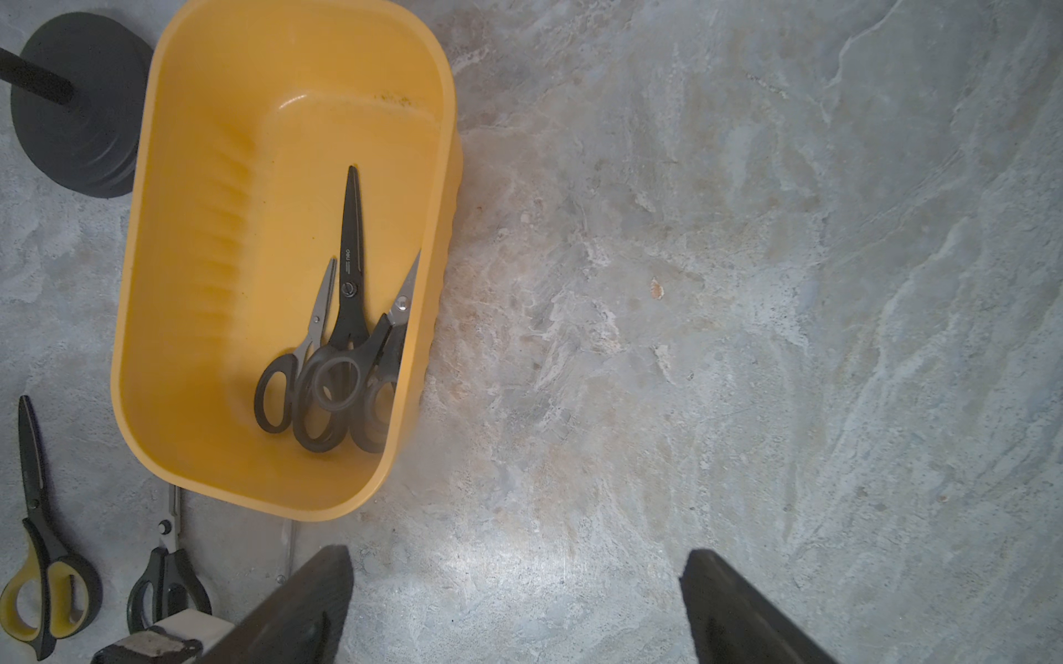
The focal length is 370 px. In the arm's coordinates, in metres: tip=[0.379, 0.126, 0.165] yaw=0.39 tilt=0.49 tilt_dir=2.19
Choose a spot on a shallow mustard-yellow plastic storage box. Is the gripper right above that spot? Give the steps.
Shallow mustard-yellow plastic storage box: pixel (293, 88)
Spot straight below the gripper: (545, 437)
Offset right in the picture ≈ -0.166 m
Offset up in the picture ≈ 0.213 m
Picture right, in the arm's axes = (cos(yaw), sin(yaw)) = (cos(0.39), sin(0.39)) = (0.925, 0.380)
Picture up, in the arm's axes = (-sin(yaw), cos(yaw)) = (-0.380, 0.925)
Move = offset right · picture right + offset up · picture up = -0.166 · (0.925, 0.380) + 0.213 · (-0.380, 0.925) = (-0.234, 0.134) m
Target = tip + move = (0.379, 0.126) + (-0.234, 0.134) = (0.145, 0.260) m
Distance to move = √((-0.234)² + 0.134²) = 0.270 m
Lined up (within 0.02 m)? 0.270 ≥ 0.02, so no
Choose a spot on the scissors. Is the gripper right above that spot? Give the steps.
Scissors: pixel (168, 577)
Spot straight below the gripper: (545, 437)
Offset right in the picture ≈ -0.276 m
Offset up in the picture ≈ -0.104 m
Picture right, in the arm's axes = (cos(yaw), sin(yaw)) = (cos(0.39), sin(0.39)) = (0.925, 0.380)
Picture up, in the arm's axes = (-sin(yaw), cos(yaw)) = (-0.380, 0.925)
Move = offset right · picture right + offset up · picture up = -0.276 · (0.925, 0.380) + (-0.104) · (-0.380, 0.925) = (-0.216, -0.201) m
Target = tip + move = (0.379, 0.126) + (-0.216, -0.201) = (0.163, -0.075) m
Distance to move = √((-0.216)² + (-0.201)²) = 0.295 m
Lined up (within 0.02 m)? 0.295 ≥ 0.02, so no
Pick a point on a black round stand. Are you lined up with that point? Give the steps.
Black round stand: pixel (79, 72)
Spot straight below the gripper: (545, 437)
Offset right in the picture ≈ -0.316 m
Offset up in the picture ≈ 0.228 m
Picture right, in the arm's axes = (cos(yaw), sin(yaw)) = (cos(0.39), sin(0.39)) = (0.925, 0.380)
Picture up, in the arm's axes = (-sin(yaw), cos(yaw)) = (-0.380, 0.925)
Move = offset right · picture right + offset up · picture up = -0.316 · (0.925, 0.380) + 0.228 · (-0.380, 0.925) = (-0.379, 0.091) m
Target = tip + move = (0.379, 0.126) + (-0.379, 0.091) = (0.000, 0.217) m
Distance to move = √((-0.379)² + 0.091²) = 0.390 m
Lined up (within 0.02 m)? 0.390 ≥ 0.02, so no
